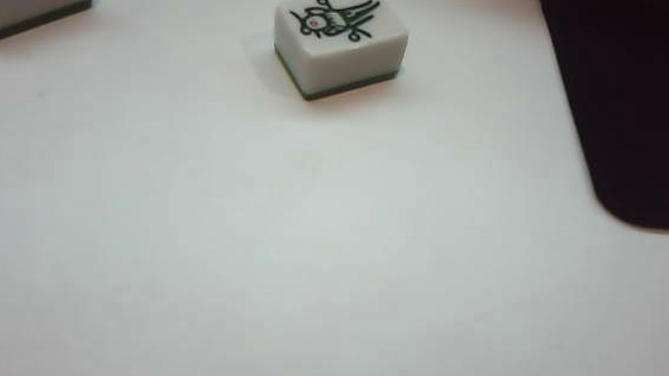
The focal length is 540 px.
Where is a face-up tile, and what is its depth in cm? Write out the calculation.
Location: (339, 41)
Endpoints: (278, 56), (401, 23)
Size in pixels = sqrt((401 - 278)^2 + (56 - 23)^2) = 127 px
Real size ≈ 4.9 cm
Depth = focal length * real size / size in pixels = 540 * 4.9 / 127 = 20.8 cm
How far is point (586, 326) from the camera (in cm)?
17.3
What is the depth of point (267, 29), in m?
0.230
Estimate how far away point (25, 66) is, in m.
0.202
